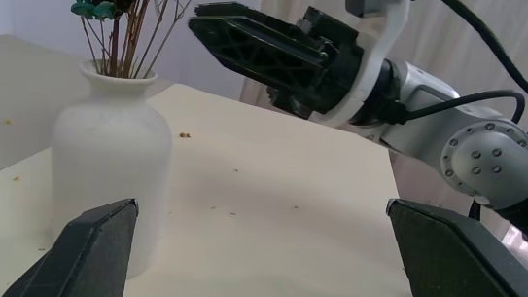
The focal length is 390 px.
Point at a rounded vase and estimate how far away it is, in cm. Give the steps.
Position in the image: (113, 166)
Endpoints: (51, 161), (168, 179)
Size in the image = √((168 - 51)² + (179 - 161)²) = 118 px
Actual size ≈ 7.2 cm
Depth = focal length × actual size / size in the image = 390 × 7.2 / 118 = 23.8 cm
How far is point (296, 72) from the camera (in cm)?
22.4
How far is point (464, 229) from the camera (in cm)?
7.6
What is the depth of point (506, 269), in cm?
6.6
